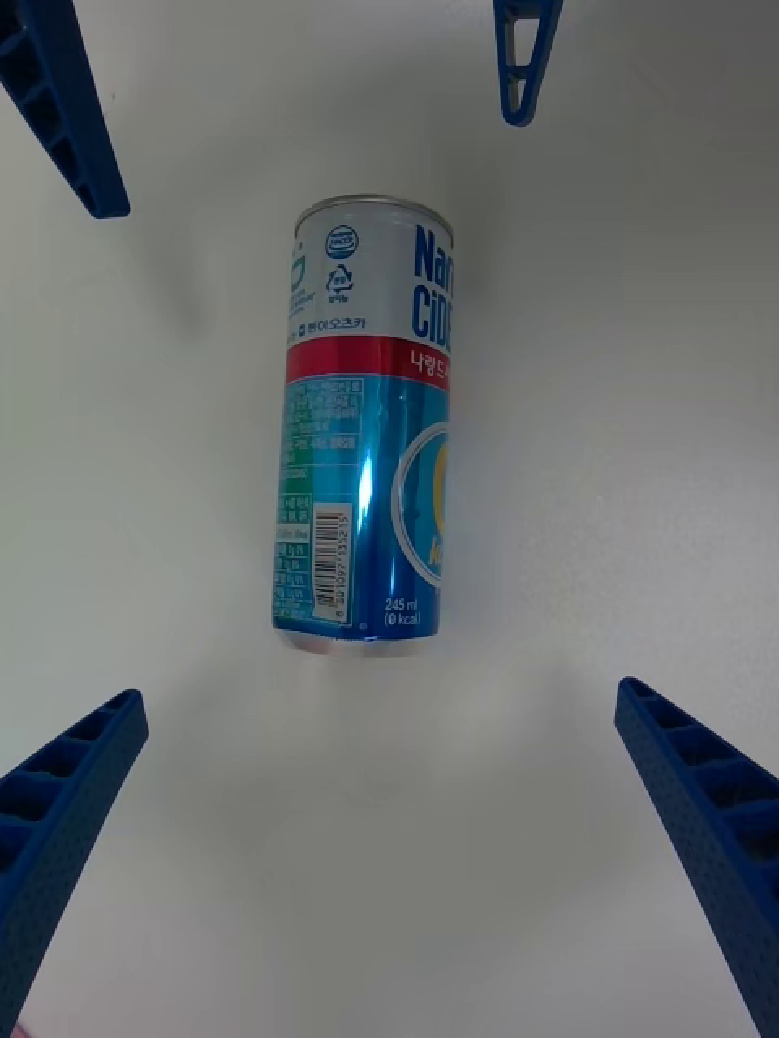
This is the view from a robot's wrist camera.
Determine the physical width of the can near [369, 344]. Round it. Close to 5 cm.
